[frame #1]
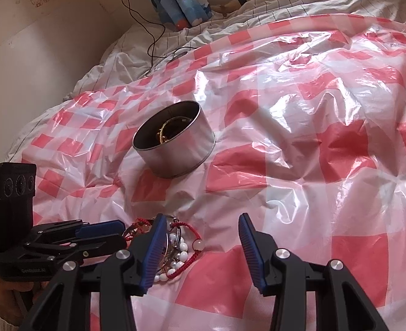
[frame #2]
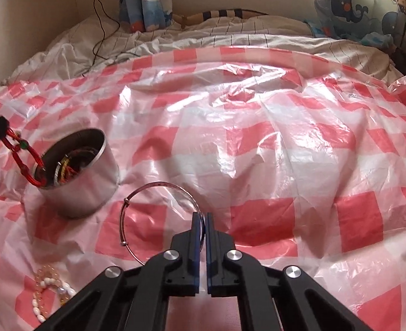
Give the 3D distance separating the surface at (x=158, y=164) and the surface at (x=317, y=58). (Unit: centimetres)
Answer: around 45.3 cm
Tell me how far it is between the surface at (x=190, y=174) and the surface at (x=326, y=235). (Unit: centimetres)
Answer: around 13.5 cm
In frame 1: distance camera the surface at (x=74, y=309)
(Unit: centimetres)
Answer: around 4.1 cm
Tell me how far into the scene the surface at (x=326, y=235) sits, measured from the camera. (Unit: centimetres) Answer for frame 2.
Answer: around 12.8 cm
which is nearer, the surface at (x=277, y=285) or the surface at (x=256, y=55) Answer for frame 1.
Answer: the surface at (x=277, y=285)
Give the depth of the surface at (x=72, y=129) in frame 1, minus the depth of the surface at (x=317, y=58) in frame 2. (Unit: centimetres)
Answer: 7.9 cm
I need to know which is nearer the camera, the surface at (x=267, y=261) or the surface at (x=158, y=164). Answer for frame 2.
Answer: the surface at (x=267, y=261)
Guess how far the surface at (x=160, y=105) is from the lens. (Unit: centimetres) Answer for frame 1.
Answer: around 34.1 cm
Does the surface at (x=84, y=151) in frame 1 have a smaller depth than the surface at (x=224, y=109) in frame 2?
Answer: no
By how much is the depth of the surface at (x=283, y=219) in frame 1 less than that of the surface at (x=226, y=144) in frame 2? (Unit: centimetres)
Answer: 6.4 cm
